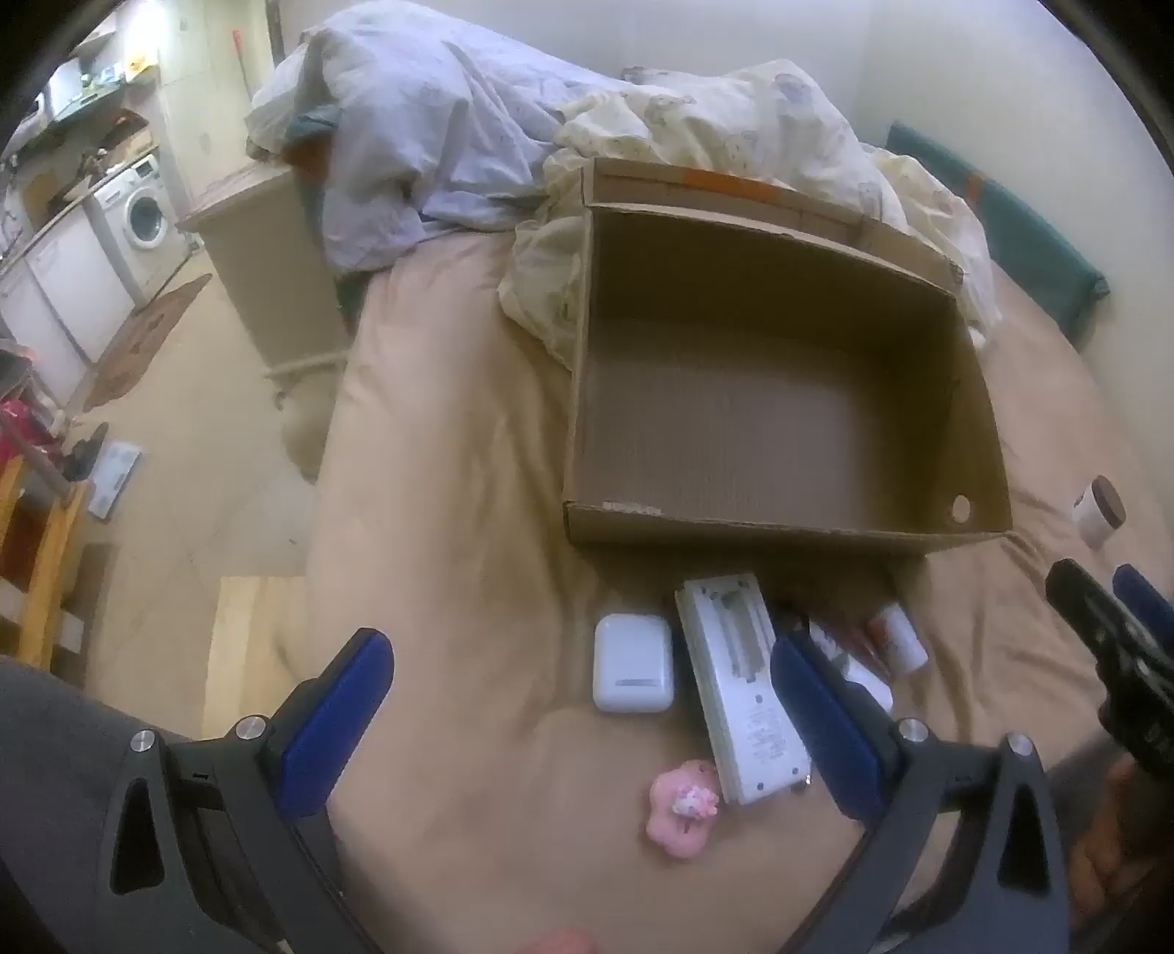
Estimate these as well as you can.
the white case located at 633,665 z distance from camera: 221 millimetres
the pink charm located at 683,808 z distance from camera: 179 millimetres
the white case located at 633,665 grip opening: 41 millimetres
straight-line distance the long white adapter located at 742,690 to the pink charm located at 683,808: 66 millimetres
